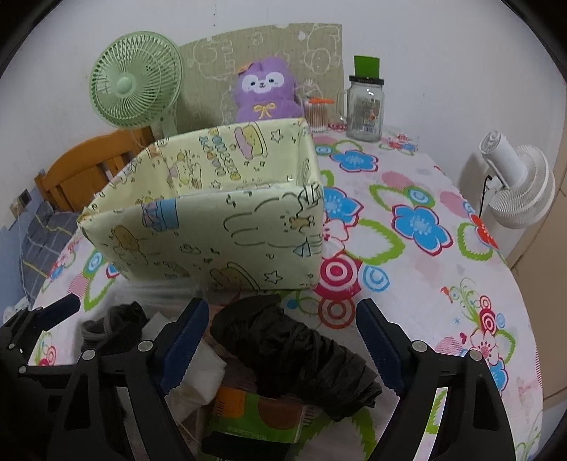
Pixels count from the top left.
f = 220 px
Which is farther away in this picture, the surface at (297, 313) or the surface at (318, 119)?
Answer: The surface at (318, 119)
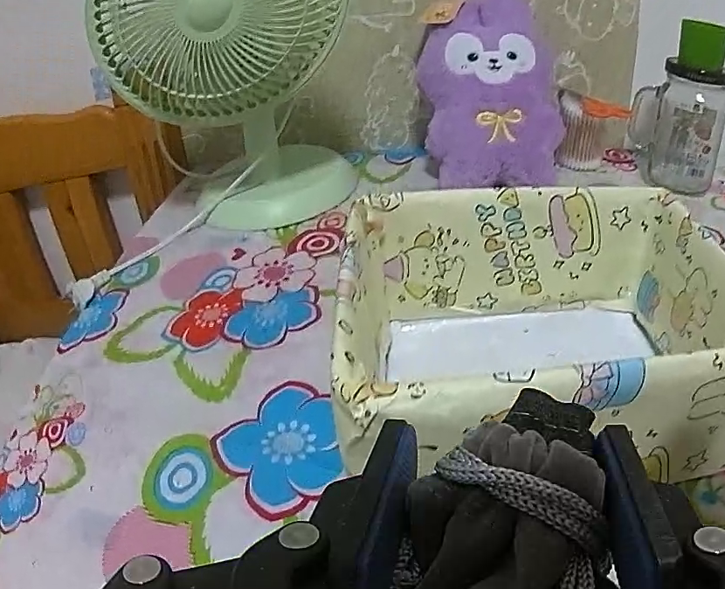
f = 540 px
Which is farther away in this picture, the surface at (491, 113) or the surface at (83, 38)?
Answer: The surface at (83, 38)
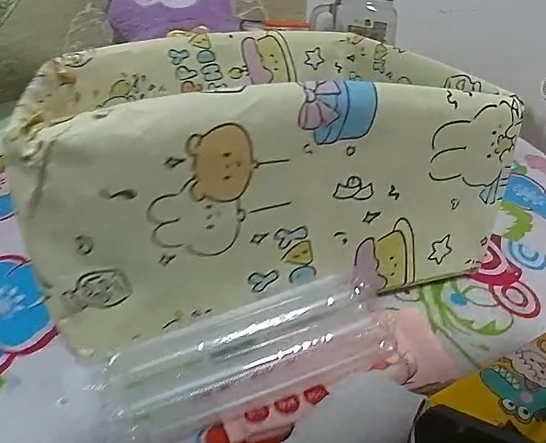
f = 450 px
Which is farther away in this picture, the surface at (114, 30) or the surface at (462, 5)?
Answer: The surface at (462, 5)
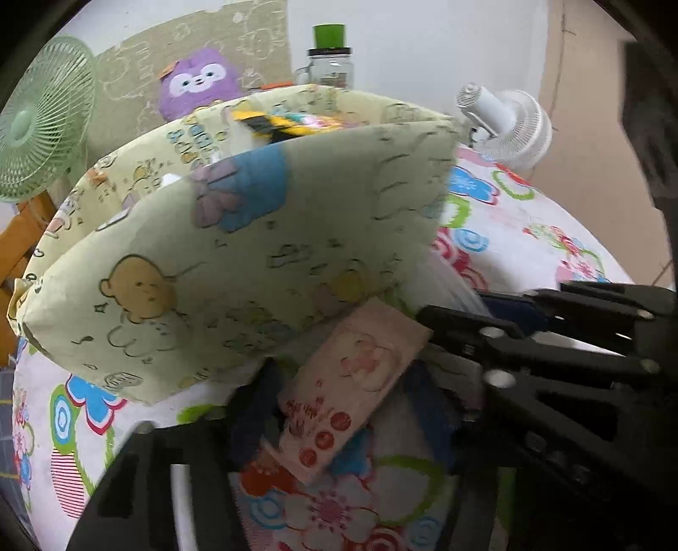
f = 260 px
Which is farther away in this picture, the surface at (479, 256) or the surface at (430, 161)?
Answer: The surface at (479, 256)
